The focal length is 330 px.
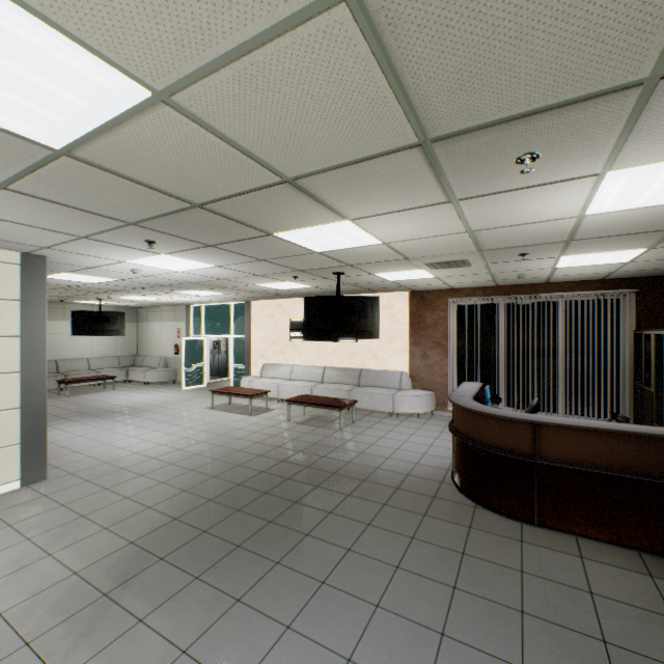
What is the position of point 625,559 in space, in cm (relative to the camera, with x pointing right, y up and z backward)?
(280, -217, -317)

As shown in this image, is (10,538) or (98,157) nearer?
(98,157)

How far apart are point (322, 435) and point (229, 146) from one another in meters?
5.99

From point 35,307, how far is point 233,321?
25.3ft

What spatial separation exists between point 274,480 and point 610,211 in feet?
16.6

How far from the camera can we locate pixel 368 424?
7.77 m

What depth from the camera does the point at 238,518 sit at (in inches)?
153

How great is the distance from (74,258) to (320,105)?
17.0 ft

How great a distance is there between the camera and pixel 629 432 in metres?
3.25

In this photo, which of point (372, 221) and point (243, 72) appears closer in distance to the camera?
point (243, 72)

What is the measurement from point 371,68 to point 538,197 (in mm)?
2056

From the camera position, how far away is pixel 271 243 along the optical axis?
418 centimetres

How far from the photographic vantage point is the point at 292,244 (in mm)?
4230

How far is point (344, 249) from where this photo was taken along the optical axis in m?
4.50

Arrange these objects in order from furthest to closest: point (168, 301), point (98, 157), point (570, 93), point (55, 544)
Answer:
point (168, 301) > point (55, 544) > point (98, 157) > point (570, 93)

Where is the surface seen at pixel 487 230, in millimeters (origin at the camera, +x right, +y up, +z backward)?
(1714, 1118, -3668)

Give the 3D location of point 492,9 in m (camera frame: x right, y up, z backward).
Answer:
(0.56, 1.12, -1.15)

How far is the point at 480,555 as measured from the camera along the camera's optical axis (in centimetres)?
323

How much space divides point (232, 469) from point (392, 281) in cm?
488

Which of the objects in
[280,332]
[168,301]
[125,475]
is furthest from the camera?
[168,301]

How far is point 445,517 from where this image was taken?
12.8ft

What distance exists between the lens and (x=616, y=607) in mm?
2619

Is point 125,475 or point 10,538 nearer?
point 10,538
